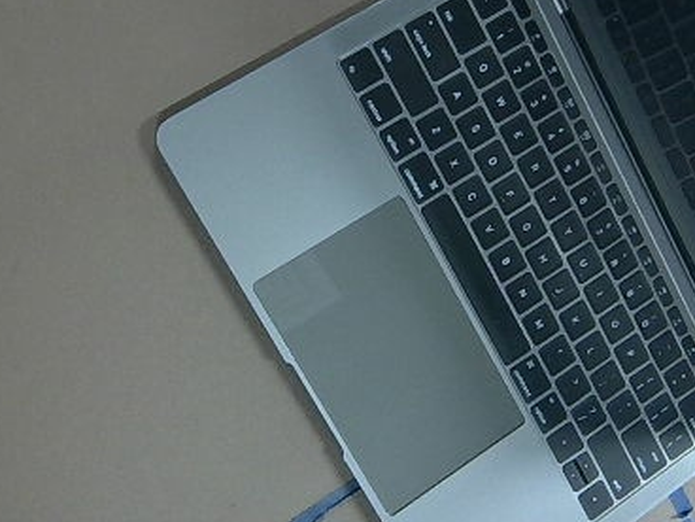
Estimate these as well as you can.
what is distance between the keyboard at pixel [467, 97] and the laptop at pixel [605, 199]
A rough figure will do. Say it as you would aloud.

nine centimetres

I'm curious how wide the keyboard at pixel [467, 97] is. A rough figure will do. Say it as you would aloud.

ten centimetres

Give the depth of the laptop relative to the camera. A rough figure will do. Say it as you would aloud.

forty-six centimetres

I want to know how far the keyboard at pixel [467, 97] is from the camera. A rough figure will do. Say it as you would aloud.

forty-four centimetres

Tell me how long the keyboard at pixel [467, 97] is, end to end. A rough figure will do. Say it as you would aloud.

twenty-eight centimetres

